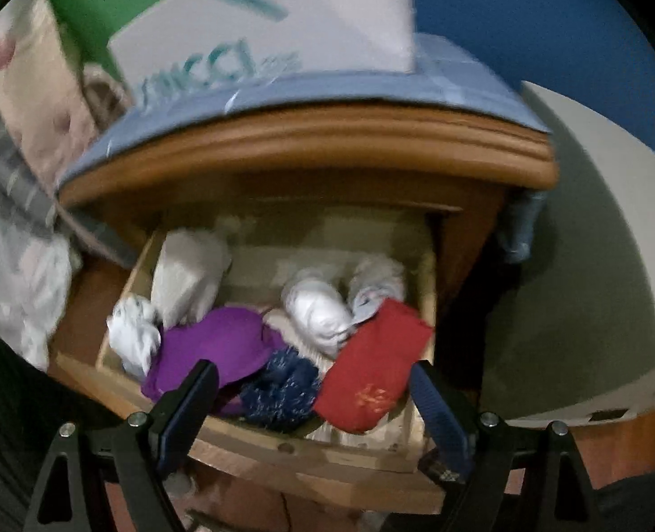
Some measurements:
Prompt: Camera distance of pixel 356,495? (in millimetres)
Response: 114 millimeters.

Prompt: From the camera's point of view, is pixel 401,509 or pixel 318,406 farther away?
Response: Pixel 318,406.

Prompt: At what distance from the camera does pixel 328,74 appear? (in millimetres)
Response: 152 millimeters.

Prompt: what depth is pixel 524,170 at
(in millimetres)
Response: 110 millimeters.

